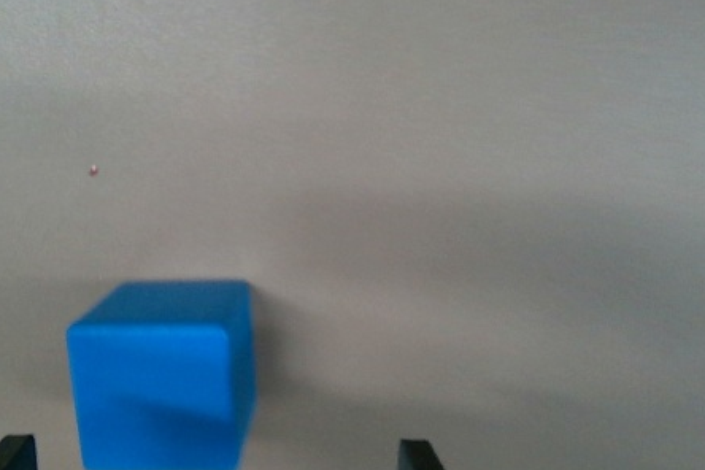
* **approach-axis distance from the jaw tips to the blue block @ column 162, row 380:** 21 millimeters.
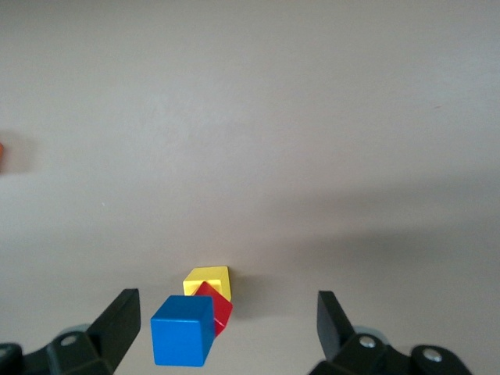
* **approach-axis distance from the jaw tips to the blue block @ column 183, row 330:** 117 millimeters.
